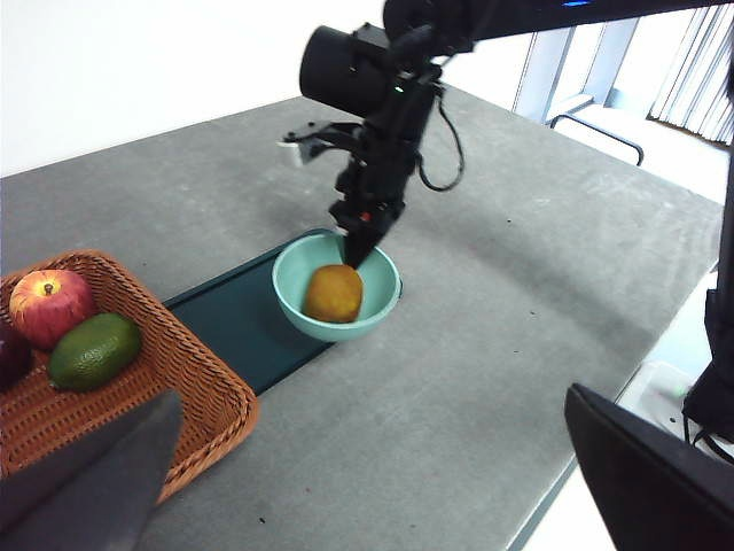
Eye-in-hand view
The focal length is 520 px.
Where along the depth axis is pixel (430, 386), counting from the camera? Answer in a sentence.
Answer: Pixel (430, 386) sits about 21 inches away.
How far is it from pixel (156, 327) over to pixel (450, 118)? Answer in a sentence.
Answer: It comes to 30 inches.
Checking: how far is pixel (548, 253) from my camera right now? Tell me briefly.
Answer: 29 inches, roughly.
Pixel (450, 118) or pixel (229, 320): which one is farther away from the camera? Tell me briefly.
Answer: Pixel (450, 118), by depth.
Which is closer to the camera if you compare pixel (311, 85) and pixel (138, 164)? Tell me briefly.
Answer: Closer: pixel (311, 85)
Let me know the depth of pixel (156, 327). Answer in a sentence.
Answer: It's about 19 inches away.
